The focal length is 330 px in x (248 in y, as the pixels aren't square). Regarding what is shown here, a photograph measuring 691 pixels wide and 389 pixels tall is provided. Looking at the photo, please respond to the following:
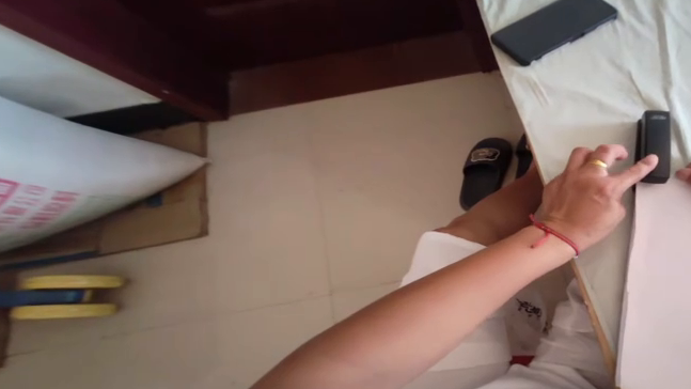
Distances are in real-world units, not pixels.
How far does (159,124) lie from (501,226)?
137.2 cm

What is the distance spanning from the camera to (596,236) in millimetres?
244

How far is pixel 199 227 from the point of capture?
1.411 m

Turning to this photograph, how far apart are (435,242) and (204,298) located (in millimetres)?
1000

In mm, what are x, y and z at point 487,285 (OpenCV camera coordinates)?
(96, 94, 251)

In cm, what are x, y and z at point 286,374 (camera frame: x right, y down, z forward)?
(-3.9, 15.4, 25.8)

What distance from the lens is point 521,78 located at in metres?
0.412

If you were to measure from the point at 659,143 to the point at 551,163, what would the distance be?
123mm

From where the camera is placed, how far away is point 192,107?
150.3 cm

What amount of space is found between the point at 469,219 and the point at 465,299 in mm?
319

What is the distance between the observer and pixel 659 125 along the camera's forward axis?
267mm

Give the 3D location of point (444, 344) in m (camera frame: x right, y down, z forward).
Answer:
(0.060, 0.150, 0.249)

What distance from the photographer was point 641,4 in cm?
36.8

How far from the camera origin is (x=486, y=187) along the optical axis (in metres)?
0.860

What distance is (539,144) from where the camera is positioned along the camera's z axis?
36.4cm

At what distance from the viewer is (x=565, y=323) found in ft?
1.301
